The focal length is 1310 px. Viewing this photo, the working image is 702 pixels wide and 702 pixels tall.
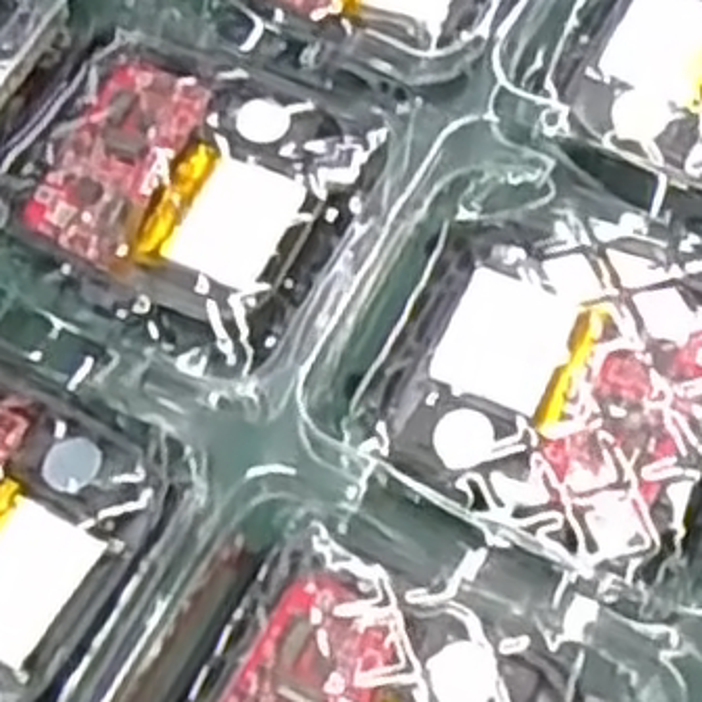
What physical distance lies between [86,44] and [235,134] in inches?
0.95

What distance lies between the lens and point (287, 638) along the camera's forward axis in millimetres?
155

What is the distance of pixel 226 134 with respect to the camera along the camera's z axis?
0.183 metres

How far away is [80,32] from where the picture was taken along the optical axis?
0.601 feet

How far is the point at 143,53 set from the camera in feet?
0.601

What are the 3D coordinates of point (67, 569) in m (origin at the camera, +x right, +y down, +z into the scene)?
(-0.034, 0.026, 0.164)

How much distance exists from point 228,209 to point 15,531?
0.163 feet

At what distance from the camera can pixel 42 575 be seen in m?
0.164

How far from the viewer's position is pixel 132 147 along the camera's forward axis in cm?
18.2

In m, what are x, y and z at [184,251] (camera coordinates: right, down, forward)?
(-0.022, -0.013, 0.178)

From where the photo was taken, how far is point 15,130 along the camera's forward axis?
18.1 cm

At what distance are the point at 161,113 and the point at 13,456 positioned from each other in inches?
1.99

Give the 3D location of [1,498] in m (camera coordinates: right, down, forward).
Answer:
(-0.044, 0.018, 0.170)

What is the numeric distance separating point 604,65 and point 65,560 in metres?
0.096

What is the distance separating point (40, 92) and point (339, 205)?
0.157 ft

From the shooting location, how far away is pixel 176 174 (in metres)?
0.182

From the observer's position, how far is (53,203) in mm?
179

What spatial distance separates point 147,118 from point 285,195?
0.076 ft
